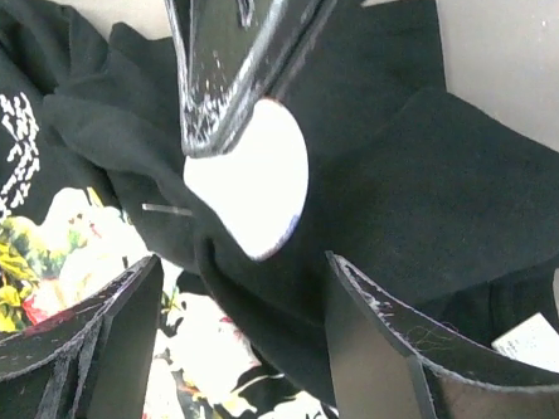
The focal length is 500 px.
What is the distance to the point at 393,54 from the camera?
28.2 centimetres

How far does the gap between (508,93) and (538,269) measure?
9.8 centimetres

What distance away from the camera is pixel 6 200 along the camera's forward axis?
29.1 cm

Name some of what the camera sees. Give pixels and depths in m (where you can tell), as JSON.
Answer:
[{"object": "white garment label", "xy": [536, 341], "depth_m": 0.231}, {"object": "brooch", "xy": [243, 181], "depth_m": 0.125}, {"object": "thin pin", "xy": [166, 209]}]

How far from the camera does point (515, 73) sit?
275 mm

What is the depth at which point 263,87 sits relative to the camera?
0.403ft

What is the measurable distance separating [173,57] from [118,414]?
24.3cm

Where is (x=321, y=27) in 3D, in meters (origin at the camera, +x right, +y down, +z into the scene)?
(0.010, -0.045, 0.122)

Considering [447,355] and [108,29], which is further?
[108,29]

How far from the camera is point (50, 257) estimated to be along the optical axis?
28.1cm

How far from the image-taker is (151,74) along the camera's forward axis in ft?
0.966

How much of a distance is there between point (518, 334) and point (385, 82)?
146mm

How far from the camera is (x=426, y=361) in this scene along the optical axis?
0.259 ft

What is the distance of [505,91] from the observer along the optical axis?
274 millimetres

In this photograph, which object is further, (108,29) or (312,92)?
(108,29)

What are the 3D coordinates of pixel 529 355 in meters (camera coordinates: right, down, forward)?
(0.113, 0.066, 0.229)

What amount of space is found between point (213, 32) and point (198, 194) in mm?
44

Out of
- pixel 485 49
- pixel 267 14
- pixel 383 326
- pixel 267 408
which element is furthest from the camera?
pixel 485 49
